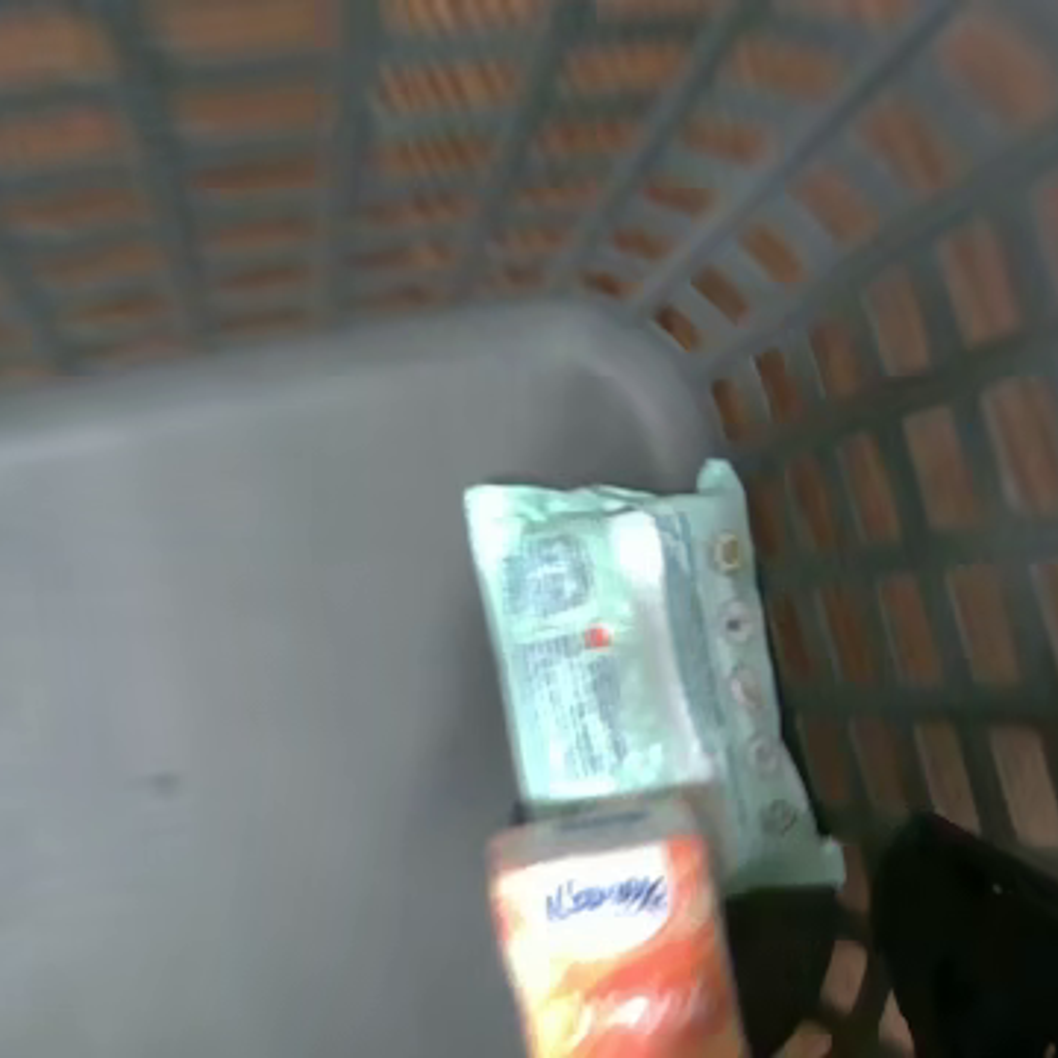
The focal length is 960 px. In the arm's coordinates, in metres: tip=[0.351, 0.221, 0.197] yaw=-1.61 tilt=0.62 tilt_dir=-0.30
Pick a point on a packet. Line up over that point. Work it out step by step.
Packet: pixel (615, 568)
Going straight down, the gripper lands at: (296, 735)
Error right in the picture ≈ 0.082 m
Error up in the picture ≈ 0.045 m
Picture right, in the arm's axes = (cos(yaw), sin(yaw)) = (cos(-1.61), sin(-1.61)) = (-0.039, -0.999)
Picture up, in the arm's axes = (-sin(yaw), cos(yaw)) = (0.999, -0.039)
Move = error right * picture right + error up * picture up = 0.082 * (-0.039, -0.999) + 0.045 * (0.999, -0.039) = (0.042, -0.084) m
Target = tip + move = (0.351, 0.221) + (0.042, -0.084) = (0.393, 0.137) m
Length of the move = sqrt(0.042^2 + (-0.084)^2) = 0.094 m
Already lined up (within 0.02 m)? 0.094 >= 0.02, so no
